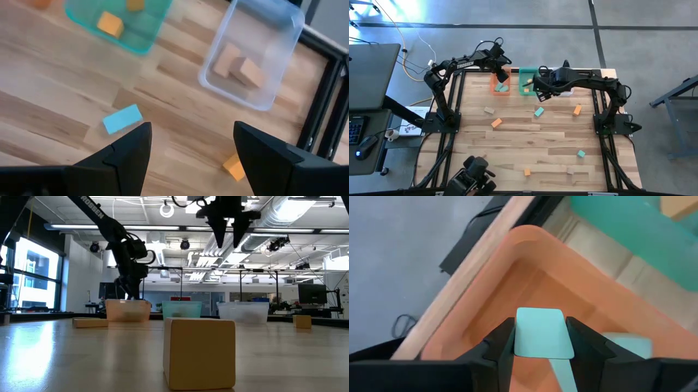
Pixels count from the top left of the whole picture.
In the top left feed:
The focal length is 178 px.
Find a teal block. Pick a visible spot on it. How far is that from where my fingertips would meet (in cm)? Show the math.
Where the fingertips would meet: pixel (195, 128), depth ~ 10.9 cm
Teal block: pixel (122, 118), depth ~ 30.1 cm
Forward = object depth - fingertip depth = 30.1 - 10.9 = 19.2 cm
Right of the fingertips ~ -10.4 cm
Down from the fingertips ~ 1.6 cm
Total distance = sqrt(forward**2 + right**2 + down**2) = sqrt(19.2**2 + (-10.4)**2 + 1.6**2) = 21.9 cm
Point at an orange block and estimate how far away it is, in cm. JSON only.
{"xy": [234, 166], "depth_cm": 31.7}
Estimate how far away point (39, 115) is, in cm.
29.1
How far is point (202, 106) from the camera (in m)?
0.341
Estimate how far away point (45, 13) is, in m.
0.295
